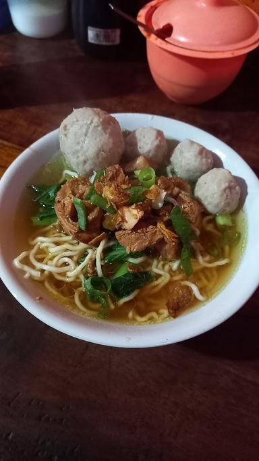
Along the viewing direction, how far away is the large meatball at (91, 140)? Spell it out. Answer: Fifty centimetres.
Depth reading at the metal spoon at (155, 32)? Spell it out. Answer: Fifty-seven centimetres.
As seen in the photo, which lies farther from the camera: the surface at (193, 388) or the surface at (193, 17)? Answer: The surface at (193, 17).
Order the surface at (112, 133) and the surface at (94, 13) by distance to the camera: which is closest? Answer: The surface at (112, 133).
